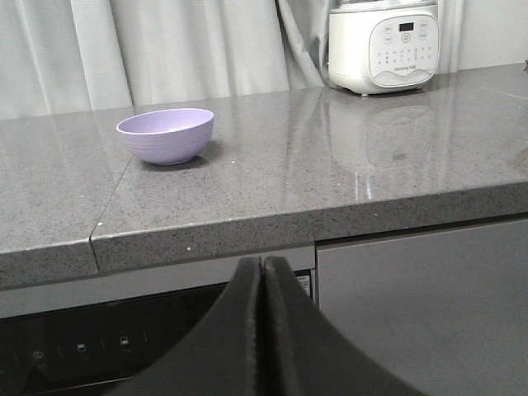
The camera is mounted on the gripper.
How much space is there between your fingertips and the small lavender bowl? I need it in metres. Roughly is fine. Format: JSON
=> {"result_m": 0.43}
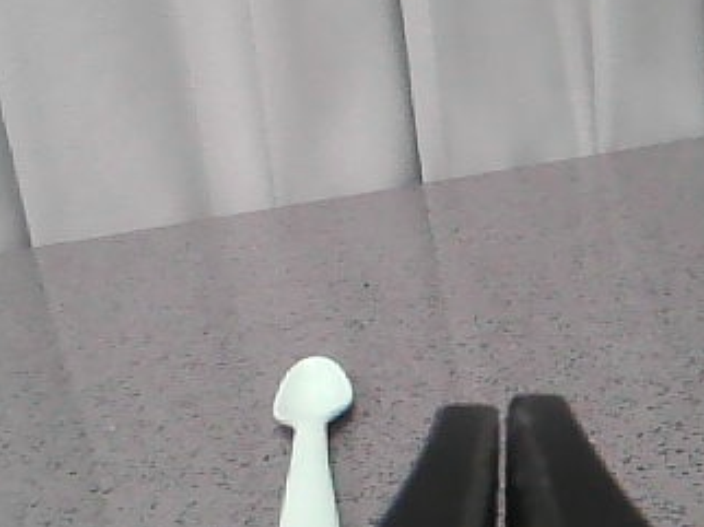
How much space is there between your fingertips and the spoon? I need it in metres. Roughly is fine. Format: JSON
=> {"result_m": 0.34}
